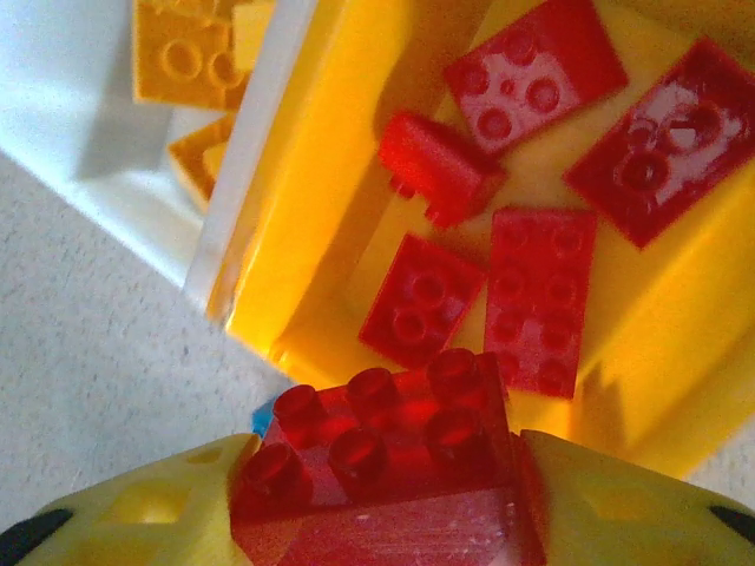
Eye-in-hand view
(1) Are both of these false from the camera's view: 'the small red lego @ (551, 64) is left of the gripper' and 'the gripper is right of the small red lego @ (551, 64)'?
Solution: yes
(2) Which side edge, left or right, could the small red lego @ (551, 64) reach with the shorter sideways trip?
Solution: right
